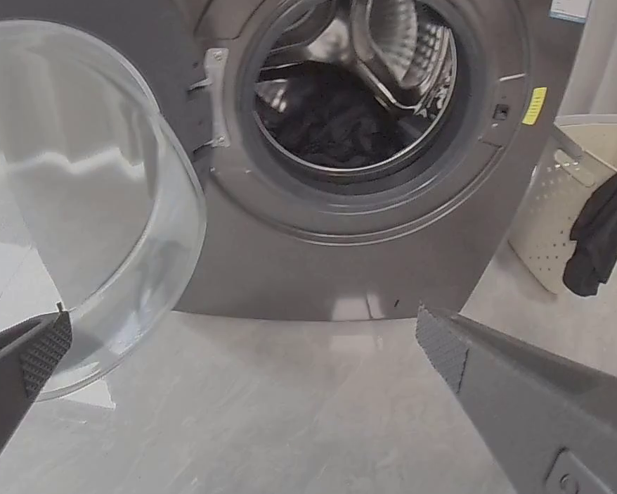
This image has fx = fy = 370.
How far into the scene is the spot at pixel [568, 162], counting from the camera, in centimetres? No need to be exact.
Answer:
71 cm.
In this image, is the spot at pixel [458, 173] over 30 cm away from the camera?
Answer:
Yes.
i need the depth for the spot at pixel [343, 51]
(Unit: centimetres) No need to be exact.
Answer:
63 cm.
